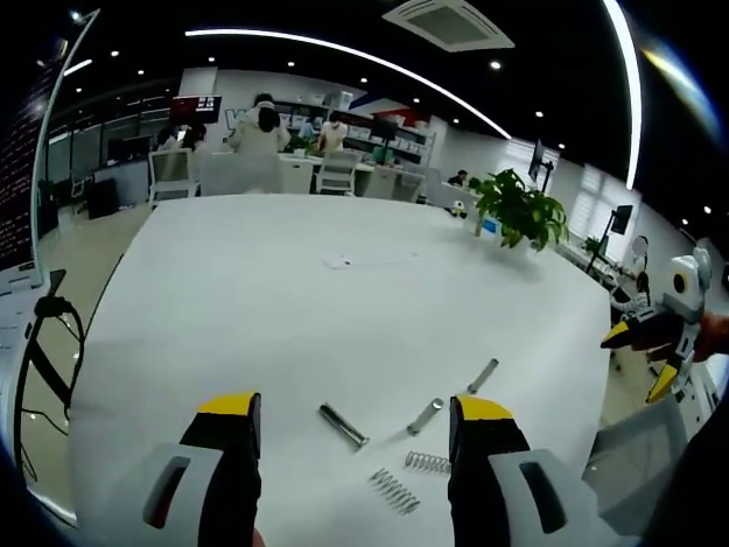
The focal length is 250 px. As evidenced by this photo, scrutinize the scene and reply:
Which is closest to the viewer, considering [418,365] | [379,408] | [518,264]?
[379,408]

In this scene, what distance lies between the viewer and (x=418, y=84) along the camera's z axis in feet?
14.65

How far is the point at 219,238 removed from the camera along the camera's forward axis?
49.8 centimetres

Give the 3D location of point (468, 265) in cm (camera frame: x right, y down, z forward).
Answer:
(30.3, -2.6, 67.6)

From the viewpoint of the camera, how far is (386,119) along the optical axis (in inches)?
145.39

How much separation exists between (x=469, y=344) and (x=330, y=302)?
236 mm

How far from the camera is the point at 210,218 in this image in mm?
589

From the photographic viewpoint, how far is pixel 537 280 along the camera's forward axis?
2.432 feet

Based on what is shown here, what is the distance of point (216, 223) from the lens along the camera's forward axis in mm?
571

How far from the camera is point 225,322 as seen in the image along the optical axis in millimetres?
291

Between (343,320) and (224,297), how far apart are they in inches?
7.35

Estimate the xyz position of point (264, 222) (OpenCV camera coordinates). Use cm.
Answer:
(-27.6, -14.4, 63.3)

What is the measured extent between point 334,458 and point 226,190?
1.12m

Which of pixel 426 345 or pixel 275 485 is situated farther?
pixel 426 345

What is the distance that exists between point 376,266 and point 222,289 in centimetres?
31.6

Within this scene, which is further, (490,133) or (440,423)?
(490,133)

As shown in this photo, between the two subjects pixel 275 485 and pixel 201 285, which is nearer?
pixel 275 485

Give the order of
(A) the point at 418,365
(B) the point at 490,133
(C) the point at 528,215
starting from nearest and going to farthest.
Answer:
(A) the point at 418,365 < (C) the point at 528,215 < (B) the point at 490,133

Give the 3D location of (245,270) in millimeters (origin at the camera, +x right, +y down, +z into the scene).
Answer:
(-215, -8, 409)

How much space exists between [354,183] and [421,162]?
12.831ft

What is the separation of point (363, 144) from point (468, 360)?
19.703 ft

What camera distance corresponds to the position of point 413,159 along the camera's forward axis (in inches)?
240.18

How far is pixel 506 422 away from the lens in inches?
2.77
